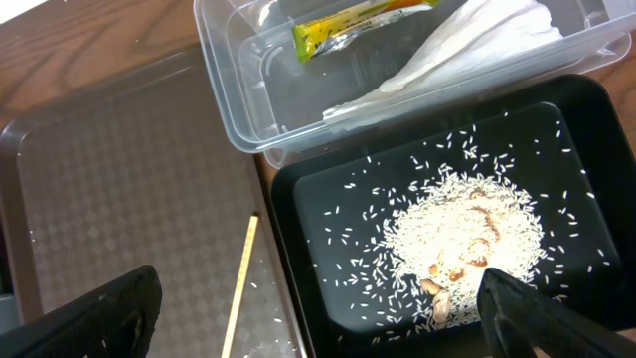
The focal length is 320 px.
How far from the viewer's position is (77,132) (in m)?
0.363

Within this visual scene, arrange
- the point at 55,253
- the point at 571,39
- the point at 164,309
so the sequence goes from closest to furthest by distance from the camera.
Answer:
the point at 571,39 < the point at 164,309 < the point at 55,253

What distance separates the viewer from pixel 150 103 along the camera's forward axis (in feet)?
1.142

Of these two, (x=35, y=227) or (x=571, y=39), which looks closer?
(x=571, y=39)

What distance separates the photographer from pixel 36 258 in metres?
0.362

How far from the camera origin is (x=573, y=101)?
0.262m

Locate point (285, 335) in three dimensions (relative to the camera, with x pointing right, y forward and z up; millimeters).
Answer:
(-28, 306, -151)

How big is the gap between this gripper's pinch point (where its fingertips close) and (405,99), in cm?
20.3

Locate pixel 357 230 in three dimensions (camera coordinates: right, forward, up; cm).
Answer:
(3.9, 30.0, -4.9)

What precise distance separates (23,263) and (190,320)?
211mm

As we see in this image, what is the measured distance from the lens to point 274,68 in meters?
0.324

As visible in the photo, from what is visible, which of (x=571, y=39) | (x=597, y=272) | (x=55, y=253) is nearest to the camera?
(x=571, y=39)

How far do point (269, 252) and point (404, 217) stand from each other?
13.3 cm

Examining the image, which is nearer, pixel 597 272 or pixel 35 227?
pixel 597 272

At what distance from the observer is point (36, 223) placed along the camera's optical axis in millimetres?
365

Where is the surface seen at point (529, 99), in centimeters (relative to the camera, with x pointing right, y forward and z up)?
(18.6, 27.7, 6.7)

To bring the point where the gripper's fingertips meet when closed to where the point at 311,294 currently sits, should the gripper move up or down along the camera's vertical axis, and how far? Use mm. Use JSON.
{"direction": "down", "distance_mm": 72}

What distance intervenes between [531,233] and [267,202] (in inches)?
9.33

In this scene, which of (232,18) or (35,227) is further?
(35,227)

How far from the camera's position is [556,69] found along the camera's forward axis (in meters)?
0.276

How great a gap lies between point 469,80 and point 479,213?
11.5cm

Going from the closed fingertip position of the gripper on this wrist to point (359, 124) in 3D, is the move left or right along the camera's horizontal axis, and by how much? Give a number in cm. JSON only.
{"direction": "right", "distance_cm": 3.8}

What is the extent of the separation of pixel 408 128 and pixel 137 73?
294 mm

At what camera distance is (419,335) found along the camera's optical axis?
285 mm

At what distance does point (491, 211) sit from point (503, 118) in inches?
3.25

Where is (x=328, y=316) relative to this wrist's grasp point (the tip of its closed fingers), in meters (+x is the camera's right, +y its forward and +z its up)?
(0.013, 0.206, -0.095)

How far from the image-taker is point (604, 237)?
26.4 centimetres
